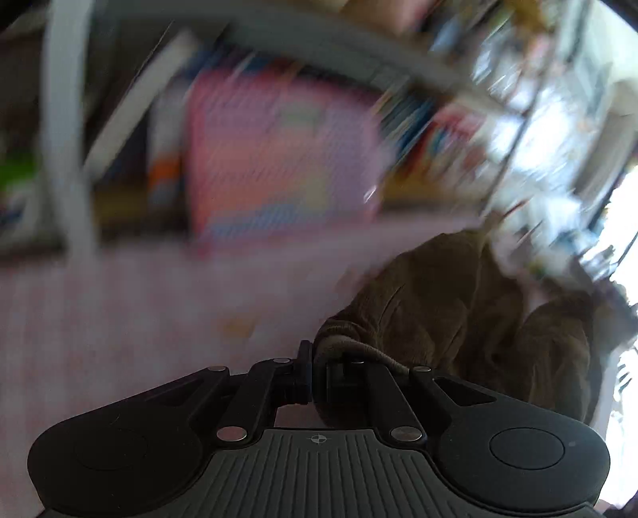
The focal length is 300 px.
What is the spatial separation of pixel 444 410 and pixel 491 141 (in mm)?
837

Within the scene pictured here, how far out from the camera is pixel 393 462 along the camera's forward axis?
50 mm

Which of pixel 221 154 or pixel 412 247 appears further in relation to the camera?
pixel 412 247

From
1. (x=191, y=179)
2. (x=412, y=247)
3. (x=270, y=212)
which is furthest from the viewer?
(x=412, y=247)

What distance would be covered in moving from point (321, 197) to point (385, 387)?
355mm

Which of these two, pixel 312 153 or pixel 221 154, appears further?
pixel 312 153

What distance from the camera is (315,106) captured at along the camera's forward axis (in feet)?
1.187

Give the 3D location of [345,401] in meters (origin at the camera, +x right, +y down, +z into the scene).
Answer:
(0.009, 0.043, 0.096)

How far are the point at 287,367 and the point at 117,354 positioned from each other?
0.195 m

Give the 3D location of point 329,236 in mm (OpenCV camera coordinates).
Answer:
(13, -54, 420)

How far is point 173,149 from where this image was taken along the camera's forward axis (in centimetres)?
28.9

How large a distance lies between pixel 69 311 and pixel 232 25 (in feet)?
1.200

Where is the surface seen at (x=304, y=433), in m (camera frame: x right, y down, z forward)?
(-0.004, 0.036, 0.060)

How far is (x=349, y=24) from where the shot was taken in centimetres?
34.2

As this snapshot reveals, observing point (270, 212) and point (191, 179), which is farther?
point (270, 212)

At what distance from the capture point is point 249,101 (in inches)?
12.02

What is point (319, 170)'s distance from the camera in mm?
393

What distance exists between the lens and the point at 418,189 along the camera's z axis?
58.5cm

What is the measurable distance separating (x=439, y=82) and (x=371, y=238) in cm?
42.6

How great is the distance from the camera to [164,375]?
208 mm

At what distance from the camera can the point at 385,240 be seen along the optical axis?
1.485 feet

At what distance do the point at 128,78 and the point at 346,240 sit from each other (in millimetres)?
352

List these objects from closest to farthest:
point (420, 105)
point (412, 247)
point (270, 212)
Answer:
point (270, 212), point (412, 247), point (420, 105)
